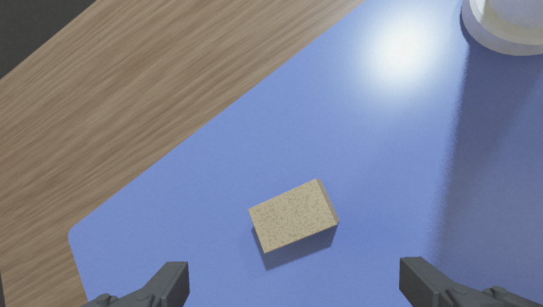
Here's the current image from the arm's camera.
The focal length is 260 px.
Operator: The box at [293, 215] within 5 centimetres of the fingers' ends? Yes or no?
Robot: no
Operator: Does the spot at [321, 77] lie left or right of the jaws? Tell me briefly.
Robot: The spot at [321, 77]? right.
Operator: Is the gripper's aim off the spot at [290, 176] by no more than 4 centimetres? Yes or no?
Robot: yes
Operator: how about the spot at [321, 77], up or down from the gripper axis in the gripper cam? Tell me briefly.
Robot: Up in the wrist-cam view.
Operator: Lateral offset, tool tip to the spot at [466, 269]? Measure in centimetres. Tell me briefly.
Robot: I'd say 13.9 centimetres right.
